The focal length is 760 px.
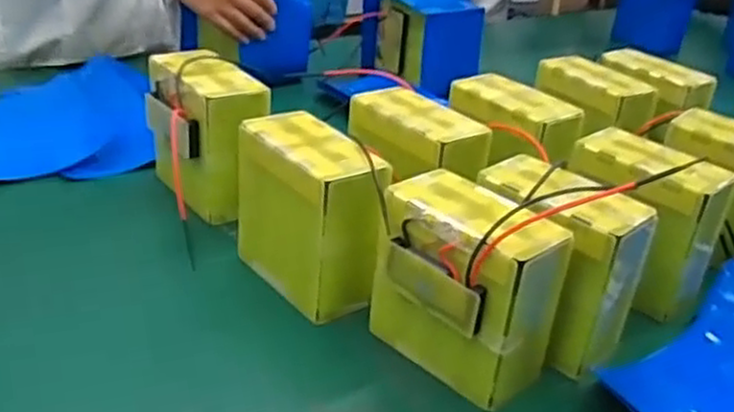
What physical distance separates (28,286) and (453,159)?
0.410 m

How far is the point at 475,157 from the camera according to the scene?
0.751 metres

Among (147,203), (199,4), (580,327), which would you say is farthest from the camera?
(199,4)

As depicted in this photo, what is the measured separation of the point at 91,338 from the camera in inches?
25.01

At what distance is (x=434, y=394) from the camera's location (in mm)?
618

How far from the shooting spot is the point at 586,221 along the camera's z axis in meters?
0.595

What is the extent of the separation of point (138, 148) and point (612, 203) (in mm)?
569

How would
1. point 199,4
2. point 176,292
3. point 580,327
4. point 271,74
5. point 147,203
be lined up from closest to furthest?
point 580,327
point 176,292
point 147,203
point 199,4
point 271,74

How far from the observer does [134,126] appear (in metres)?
0.932

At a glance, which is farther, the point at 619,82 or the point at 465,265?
the point at 619,82

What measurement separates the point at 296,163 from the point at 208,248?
186mm

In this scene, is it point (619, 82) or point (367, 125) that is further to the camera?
point (619, 82)

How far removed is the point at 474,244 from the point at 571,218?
0.095 m

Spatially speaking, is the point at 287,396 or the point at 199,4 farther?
the point at 199,4

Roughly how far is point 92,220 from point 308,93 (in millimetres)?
519

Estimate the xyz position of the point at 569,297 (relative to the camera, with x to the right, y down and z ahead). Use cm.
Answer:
(16.7, 7.6, 61.5)

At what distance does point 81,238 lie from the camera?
804 mm

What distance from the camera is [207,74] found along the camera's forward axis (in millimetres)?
806

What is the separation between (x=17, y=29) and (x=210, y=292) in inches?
27.40

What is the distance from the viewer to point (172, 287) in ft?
2.312

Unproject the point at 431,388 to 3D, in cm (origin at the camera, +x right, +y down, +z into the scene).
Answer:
(5.4, 15.3, 62.3)

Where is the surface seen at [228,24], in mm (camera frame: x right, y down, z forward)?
(-202, -267, 1137)

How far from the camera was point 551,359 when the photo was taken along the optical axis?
0.645m
